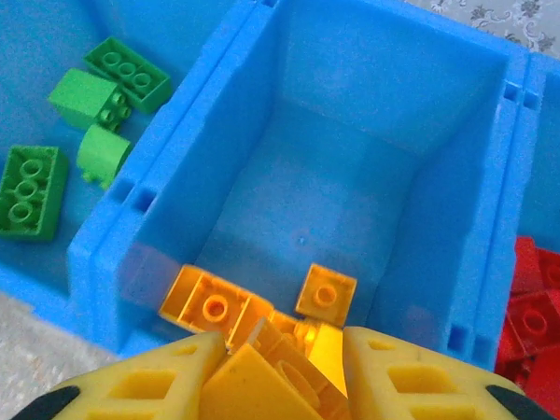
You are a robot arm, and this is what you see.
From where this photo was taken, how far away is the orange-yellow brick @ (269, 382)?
6.6 cm

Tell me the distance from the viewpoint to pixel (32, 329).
23.5 cm

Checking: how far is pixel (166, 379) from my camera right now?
7.1 cm

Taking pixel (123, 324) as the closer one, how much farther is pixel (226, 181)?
7.7 cm

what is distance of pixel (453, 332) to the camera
14.8 cm

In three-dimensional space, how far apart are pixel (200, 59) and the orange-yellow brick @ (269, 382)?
16.5 cm

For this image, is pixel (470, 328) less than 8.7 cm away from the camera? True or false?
false

